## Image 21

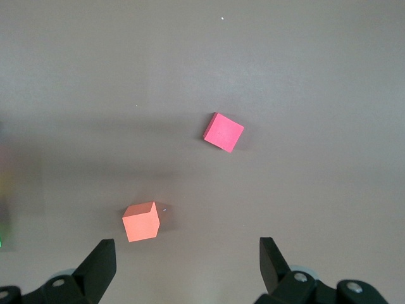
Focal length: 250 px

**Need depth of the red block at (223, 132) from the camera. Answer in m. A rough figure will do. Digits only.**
0.49

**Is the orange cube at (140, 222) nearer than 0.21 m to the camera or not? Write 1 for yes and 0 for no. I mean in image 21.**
0

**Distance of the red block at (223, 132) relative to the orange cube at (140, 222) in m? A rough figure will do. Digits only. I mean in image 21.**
0.26

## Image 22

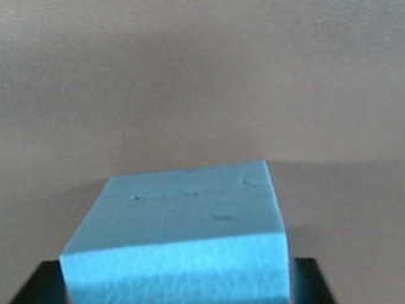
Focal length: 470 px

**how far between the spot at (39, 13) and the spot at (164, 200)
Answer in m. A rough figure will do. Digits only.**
0.08

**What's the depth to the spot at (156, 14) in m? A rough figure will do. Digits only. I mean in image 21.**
0.50

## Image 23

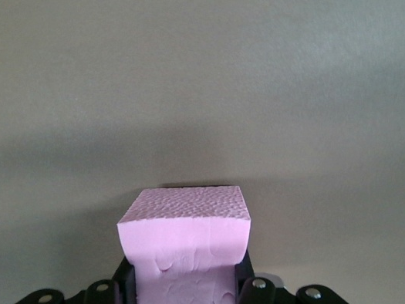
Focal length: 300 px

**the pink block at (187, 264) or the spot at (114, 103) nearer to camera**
pink block at (187, 264)

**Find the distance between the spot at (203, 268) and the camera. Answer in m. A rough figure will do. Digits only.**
0.13

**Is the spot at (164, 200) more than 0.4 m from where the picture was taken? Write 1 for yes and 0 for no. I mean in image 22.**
0

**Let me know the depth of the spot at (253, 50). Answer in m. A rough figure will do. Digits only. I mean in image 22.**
0.17

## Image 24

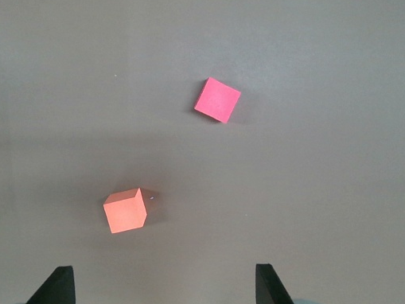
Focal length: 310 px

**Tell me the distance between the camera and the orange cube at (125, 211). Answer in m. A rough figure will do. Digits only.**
0.56

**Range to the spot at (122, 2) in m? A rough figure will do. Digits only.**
0.55

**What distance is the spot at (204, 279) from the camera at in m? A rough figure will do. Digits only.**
0.66

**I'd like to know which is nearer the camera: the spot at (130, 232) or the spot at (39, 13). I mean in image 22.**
spot at (130, 232)

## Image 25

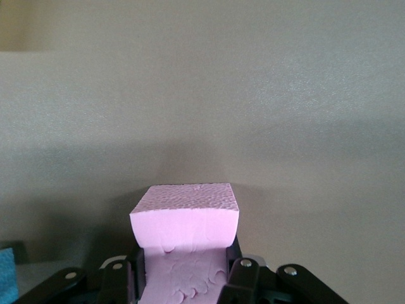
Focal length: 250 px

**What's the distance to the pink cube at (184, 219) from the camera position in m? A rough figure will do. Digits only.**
0.13

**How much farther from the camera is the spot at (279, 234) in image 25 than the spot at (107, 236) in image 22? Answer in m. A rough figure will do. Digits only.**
0.06

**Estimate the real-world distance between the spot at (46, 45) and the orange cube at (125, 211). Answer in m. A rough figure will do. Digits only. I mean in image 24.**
0.34

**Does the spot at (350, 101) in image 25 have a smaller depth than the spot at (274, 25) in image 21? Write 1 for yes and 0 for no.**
1

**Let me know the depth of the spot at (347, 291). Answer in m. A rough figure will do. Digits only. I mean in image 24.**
0.68

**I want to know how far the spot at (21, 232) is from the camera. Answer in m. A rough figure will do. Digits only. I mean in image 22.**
0.19

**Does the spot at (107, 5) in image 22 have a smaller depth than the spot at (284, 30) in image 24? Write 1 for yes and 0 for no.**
1

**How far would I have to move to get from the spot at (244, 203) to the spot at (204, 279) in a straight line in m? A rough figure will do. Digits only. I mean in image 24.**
0.19

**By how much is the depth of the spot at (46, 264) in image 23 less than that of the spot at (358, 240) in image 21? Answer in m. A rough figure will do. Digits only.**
0.41

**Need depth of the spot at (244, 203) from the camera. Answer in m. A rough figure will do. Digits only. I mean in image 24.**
0.63

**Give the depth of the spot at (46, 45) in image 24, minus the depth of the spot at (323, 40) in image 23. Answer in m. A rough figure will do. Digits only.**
0.38

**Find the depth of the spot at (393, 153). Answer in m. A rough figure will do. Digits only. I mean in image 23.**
0.19

